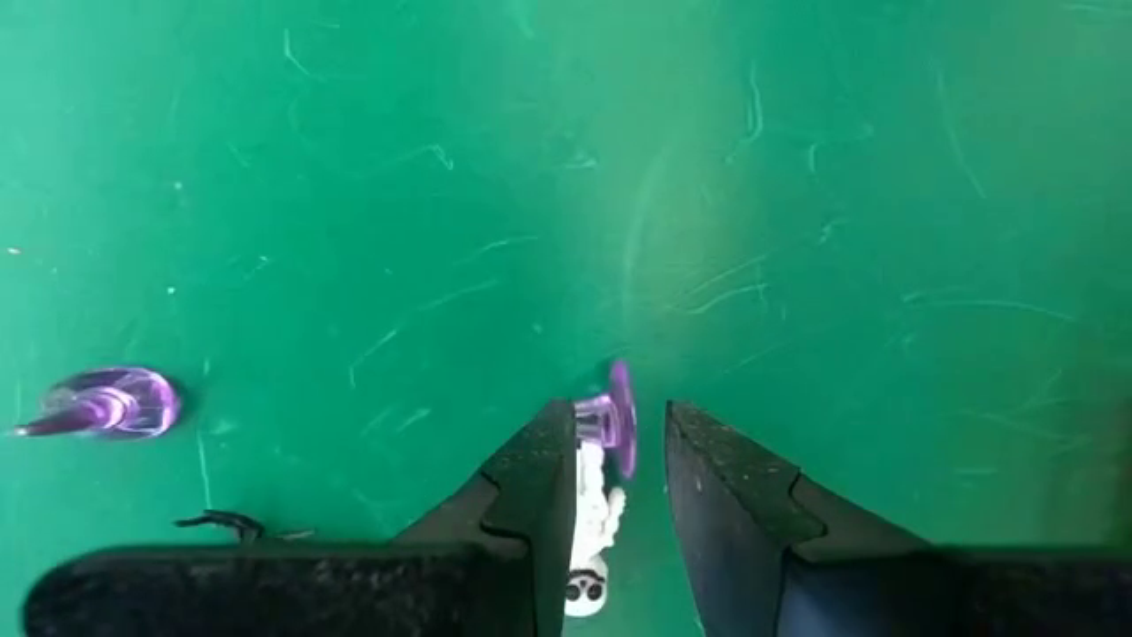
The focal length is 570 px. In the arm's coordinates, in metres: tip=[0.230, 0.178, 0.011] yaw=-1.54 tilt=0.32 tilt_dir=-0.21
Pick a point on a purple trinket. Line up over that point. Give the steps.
Purple trinket: pixel (616, 422)
Spot straight below the gripper: (612, 409)
Offset right in the image ≈ 0.001 m
Offset up in the image ≈ -0.003 m
Image right, in the arm's axes = (cos(yaw), sin(yaw)) = (cos(-1.54), sin(-1.54)) = (0.031, -1.000)
Image up, in the arm's axes = (-sin(yaw), cos(yaw)) = (1.000, 0.031)
Move = offset right * image right + offset up * image up = 0.001 * (0.031, -1.000) + (-0.003) * (1.000, 0.031) = (-0.003, -0.001) m
New position = tip + move = (0.230, 0.178) + (-0.003, -0.001) = (0.227, 0.177) m
Distance to move = sqrt((-0.003)^2 + (-0.001)^2) = 0.003 m
Lined up before moving (within 0.02 m)? 0.003 < 0.02, so yes
